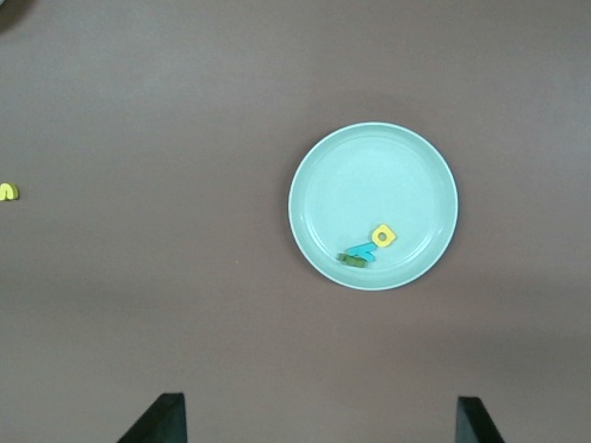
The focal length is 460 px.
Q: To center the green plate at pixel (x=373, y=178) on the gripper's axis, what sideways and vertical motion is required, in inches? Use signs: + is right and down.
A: 1, -3
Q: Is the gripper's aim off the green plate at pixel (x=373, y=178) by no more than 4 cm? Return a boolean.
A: False
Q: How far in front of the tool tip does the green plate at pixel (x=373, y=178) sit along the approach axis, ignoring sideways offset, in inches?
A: 16
